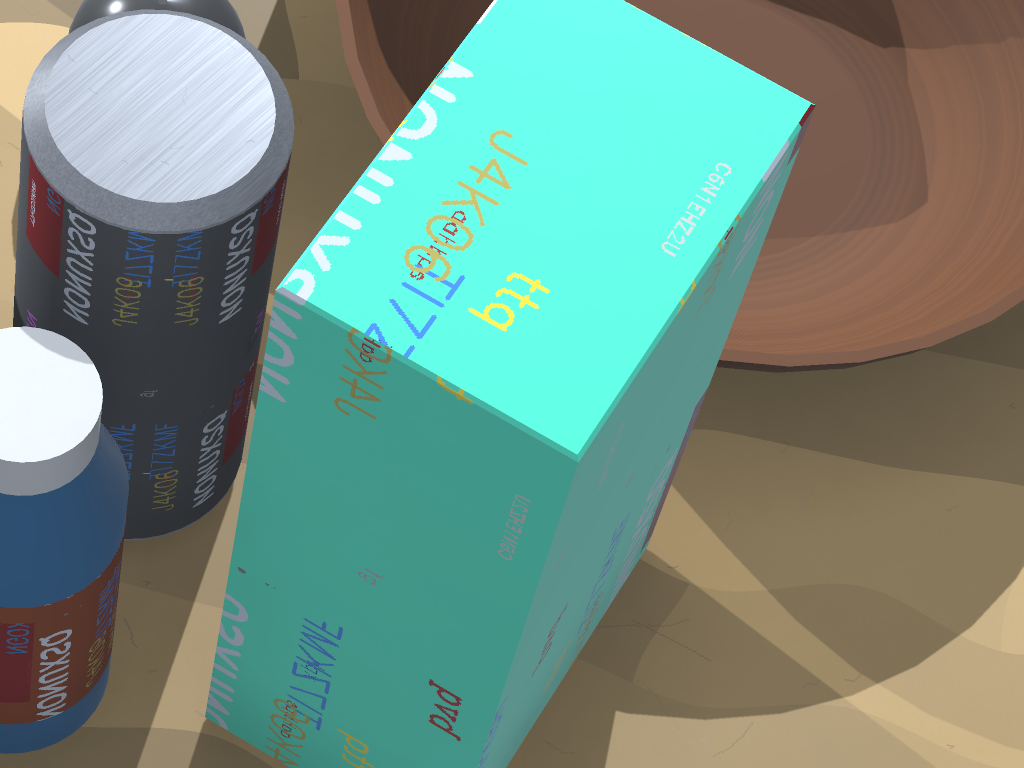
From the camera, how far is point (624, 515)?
0.71 metres

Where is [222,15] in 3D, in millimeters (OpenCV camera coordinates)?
(-68, -86, 806)

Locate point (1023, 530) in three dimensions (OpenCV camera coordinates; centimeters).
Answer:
(12.0, 3.4, 81.0)

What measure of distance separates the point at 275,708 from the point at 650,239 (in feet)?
0.54

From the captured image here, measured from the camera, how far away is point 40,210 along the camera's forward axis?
0.68 meters

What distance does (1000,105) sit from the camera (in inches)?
33.54

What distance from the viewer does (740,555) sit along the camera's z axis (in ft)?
2.61

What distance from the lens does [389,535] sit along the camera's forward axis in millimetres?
650

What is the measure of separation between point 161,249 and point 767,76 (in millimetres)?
240

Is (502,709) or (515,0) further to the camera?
(502,709)

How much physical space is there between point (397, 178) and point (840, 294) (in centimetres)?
22.9

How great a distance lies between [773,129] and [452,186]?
63mm

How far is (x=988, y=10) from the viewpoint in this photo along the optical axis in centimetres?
86.2

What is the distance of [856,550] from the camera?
0.80m

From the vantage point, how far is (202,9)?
802 mm

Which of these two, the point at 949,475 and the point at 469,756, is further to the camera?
the point at 949,475

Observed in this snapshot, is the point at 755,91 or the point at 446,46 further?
the point at 446,46
